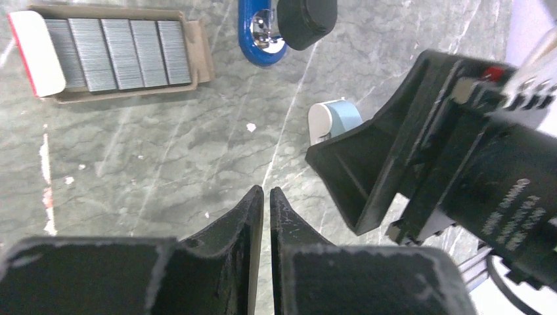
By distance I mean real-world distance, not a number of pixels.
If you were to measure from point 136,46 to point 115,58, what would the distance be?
0.50 inches

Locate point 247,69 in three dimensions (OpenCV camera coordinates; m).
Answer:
(-0.021, -0.062, 0.197)

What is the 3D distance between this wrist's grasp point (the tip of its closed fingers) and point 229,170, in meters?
0.06

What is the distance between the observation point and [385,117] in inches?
5.63

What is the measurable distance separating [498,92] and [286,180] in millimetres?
151

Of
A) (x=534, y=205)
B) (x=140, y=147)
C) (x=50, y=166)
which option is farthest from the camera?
(x=140, y=147)

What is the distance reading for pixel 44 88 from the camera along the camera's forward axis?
12.3 cm

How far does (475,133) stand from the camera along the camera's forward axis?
0.11m

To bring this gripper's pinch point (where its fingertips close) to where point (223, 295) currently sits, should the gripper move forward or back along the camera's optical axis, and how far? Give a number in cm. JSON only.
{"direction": "back", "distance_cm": 9.4}

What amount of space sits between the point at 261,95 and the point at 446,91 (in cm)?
12.4

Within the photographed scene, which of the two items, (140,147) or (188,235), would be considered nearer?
(140,147)

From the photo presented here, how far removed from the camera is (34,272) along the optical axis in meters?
0.03

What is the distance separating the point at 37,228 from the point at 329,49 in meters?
0.23

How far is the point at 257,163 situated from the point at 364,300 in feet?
0.60

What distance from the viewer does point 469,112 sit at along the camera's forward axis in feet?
0.38

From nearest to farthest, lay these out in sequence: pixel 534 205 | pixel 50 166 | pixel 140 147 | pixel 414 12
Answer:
1. pixel 534 205
2. pixel 50 166
3. pixel 140 147
4. pixel 414 12

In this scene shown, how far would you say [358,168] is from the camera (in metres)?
0.17

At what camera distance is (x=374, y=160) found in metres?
0.16

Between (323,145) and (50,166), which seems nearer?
(50,166)

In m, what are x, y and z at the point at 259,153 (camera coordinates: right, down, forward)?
(-0.014, -0.004, 0.211)

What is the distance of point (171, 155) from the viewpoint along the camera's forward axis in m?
0.17

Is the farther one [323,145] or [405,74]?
[405,74]

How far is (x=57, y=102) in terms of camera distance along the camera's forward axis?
0.14m

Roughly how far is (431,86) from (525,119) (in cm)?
5.7

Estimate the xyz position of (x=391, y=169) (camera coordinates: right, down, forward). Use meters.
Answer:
(0.056, 0.005, 0.138)

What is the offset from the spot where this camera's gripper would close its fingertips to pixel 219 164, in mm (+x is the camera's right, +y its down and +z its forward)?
(-34, -14, 45)

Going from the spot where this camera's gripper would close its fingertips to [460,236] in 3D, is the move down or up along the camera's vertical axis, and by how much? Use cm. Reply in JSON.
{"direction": "down", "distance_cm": 10.8}
